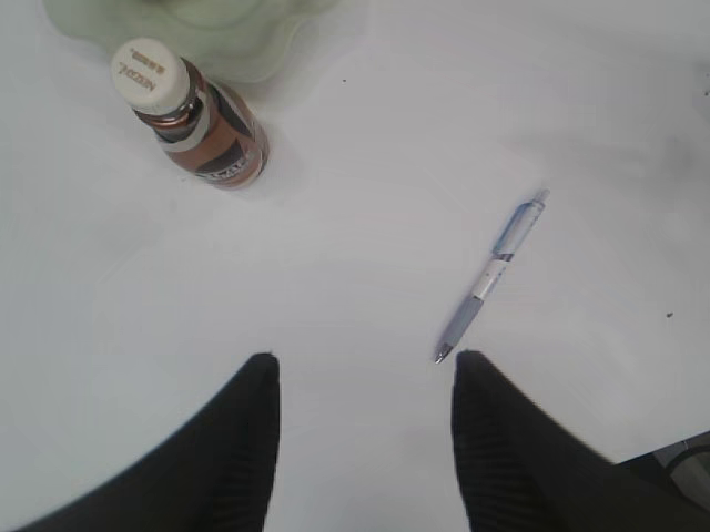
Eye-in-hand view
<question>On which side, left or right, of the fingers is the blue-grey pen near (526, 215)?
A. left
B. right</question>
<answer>B.</answer>
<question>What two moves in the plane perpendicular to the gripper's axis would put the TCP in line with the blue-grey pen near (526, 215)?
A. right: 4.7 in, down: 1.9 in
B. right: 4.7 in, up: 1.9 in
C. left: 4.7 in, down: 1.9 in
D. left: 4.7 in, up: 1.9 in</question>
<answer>A.</answer>
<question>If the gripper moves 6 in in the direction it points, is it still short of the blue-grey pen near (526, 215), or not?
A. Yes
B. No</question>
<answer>A.</answer>
